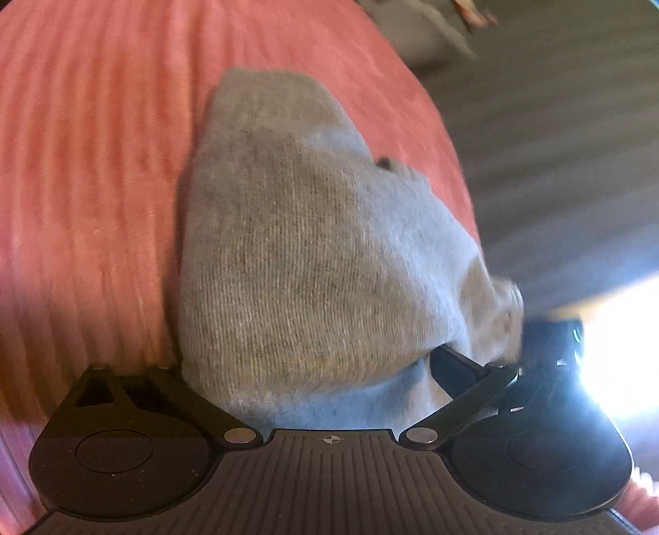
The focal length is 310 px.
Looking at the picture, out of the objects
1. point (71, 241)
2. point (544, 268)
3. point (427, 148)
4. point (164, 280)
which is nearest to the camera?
point (71, 241)

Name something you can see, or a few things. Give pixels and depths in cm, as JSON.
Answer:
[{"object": "red ribbed bedspread", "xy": [94, 165], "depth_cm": 8.0}]

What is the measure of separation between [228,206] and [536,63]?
5.538 feet

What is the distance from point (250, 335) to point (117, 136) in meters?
0.091

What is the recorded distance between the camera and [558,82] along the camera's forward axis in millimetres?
923

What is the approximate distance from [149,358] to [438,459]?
0.093 m

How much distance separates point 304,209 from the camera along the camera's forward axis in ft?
0.345

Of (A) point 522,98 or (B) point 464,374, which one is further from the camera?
(A) point 522,98

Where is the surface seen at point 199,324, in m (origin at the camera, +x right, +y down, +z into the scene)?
(-0.039, 0.015, 0.085)

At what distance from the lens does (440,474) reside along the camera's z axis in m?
0.049

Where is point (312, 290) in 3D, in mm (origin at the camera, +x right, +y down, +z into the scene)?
(-6, 5, 100)

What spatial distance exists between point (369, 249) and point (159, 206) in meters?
0.080

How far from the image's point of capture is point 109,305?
82 mm

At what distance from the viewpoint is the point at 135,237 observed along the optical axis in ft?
0.301

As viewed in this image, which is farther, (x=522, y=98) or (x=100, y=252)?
(x=522, y=98)

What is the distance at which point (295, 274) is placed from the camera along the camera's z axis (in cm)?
9.9

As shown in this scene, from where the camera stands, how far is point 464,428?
6.6 centimetres

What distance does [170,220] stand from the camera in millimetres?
102
